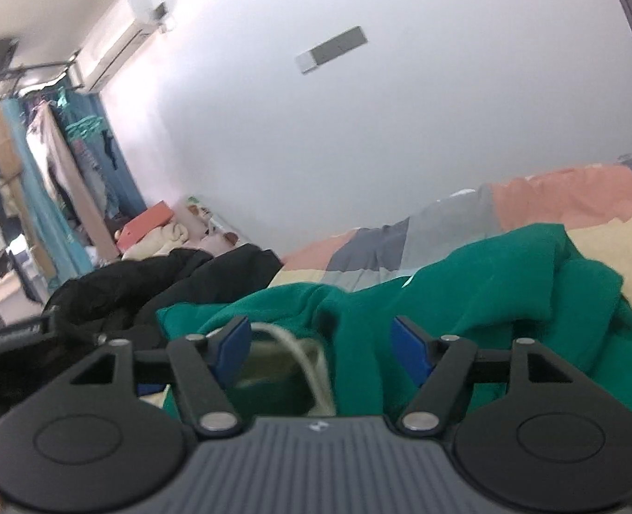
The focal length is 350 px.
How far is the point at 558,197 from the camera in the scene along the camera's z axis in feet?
1.190

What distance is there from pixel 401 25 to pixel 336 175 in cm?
80.0

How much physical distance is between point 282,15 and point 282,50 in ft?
0.622

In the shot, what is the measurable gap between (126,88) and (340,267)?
2201mm

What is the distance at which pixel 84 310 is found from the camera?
615mm

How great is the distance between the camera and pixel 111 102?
197.4 centimetres

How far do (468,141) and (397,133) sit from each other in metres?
0.325

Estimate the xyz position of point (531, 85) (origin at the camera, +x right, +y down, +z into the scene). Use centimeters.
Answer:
(90.0, -71.1, 108.9)

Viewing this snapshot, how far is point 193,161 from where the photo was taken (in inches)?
76.84

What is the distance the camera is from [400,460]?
5.1cm

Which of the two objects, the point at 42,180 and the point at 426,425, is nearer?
the point at 426,425

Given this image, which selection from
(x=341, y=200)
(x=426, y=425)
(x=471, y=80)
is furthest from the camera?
(x=341, y=200)

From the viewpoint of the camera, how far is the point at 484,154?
1330 millimetres

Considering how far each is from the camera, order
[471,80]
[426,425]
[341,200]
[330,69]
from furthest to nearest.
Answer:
[341,200] > [330,69] > [471,80] > [426,425]

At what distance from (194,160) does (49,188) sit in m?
0.901

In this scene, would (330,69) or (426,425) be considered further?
(330,69)

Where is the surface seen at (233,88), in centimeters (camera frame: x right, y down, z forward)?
(-44.1, -89.2, 163.7)

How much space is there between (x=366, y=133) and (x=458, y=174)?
46.4 centimetres

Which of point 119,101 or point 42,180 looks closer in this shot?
point 42,180

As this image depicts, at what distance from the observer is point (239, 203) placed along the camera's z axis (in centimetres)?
197.3

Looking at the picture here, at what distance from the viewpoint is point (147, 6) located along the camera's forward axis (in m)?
1.473

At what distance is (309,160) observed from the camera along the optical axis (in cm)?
168.4

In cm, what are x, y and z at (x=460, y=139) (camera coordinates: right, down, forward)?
(63.2, -51.2, 134.7)
